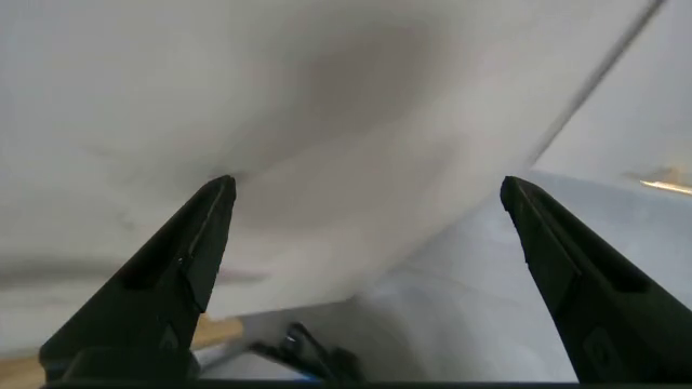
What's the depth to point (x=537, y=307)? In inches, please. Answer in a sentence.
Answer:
The camera sees point (x=537, y=307) at a depth of 26 in.
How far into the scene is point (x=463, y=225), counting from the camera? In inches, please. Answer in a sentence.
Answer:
The camera sees point (x=463, y=225) at a depth of 27 in.
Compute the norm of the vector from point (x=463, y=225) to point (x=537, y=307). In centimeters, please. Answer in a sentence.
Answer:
The distance of point (x=463, y=225) from point (x=537, y=307) is about 20 cm.
